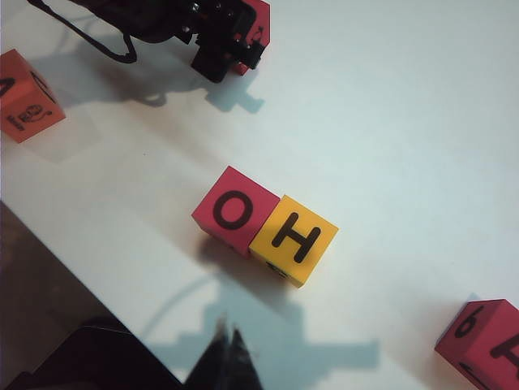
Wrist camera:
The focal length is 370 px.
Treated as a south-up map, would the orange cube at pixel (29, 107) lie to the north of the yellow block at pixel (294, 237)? no
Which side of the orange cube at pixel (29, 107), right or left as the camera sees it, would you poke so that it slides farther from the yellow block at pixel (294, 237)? right
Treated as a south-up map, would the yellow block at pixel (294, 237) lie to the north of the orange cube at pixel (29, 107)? yes
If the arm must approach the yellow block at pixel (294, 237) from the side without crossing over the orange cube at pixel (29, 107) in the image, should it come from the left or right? right
